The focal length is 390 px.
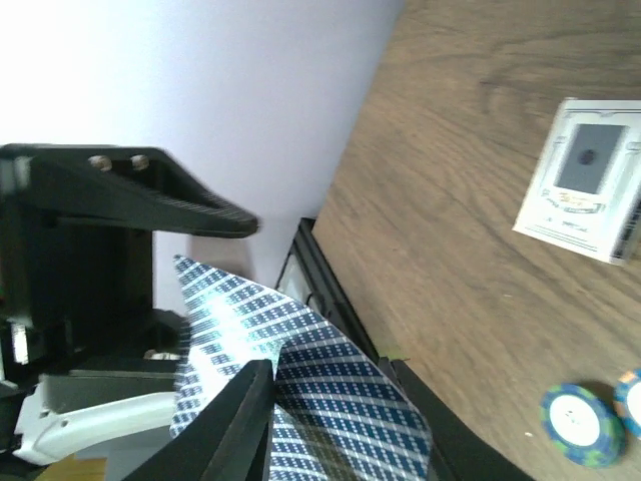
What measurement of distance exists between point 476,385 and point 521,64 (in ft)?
0.843

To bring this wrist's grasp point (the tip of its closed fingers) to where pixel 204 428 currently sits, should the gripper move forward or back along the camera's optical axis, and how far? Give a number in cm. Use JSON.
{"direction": "back", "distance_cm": 3.5}

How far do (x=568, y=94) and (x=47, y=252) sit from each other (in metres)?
0.321

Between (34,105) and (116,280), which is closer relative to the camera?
(116,280)

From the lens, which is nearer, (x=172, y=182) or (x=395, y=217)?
(x=172, y=182)

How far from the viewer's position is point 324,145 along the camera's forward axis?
2.042 ft

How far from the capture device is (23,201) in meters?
0.136

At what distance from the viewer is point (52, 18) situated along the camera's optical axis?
1.448ft

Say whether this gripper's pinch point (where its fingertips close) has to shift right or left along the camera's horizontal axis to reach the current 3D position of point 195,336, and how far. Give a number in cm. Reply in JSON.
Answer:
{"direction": "left", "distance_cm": 4.1}

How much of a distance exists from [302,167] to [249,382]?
1.884ft

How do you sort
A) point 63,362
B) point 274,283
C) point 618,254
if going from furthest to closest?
point 274,283 > point 618,254 > point 63,362

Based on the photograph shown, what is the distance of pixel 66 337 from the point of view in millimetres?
166

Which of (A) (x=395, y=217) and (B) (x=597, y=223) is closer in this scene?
(B) (x=597, y=223)

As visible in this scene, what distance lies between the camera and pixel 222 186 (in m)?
0.611

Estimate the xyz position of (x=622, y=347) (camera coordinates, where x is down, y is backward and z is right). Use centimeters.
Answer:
(6.1, -21.9, 17.2)

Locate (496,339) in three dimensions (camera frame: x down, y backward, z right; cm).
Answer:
(7.5, -29.5, 13.5)

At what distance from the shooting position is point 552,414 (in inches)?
9.29

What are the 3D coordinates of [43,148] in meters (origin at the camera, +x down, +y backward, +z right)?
(-0.032, -0.134, -0.096)

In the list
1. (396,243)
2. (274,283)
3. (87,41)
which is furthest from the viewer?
(274,283)

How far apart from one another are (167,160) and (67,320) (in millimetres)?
80

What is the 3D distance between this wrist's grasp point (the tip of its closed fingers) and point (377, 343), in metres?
0.351

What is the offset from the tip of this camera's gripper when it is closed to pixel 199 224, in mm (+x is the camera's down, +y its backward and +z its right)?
(-40, -43, -44)

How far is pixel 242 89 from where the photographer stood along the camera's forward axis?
0.541 meters

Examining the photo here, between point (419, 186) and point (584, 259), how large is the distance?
0.184 meters

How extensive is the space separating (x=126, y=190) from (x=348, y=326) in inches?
14.80

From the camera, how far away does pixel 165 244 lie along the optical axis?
62.6 cm

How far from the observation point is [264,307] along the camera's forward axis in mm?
100
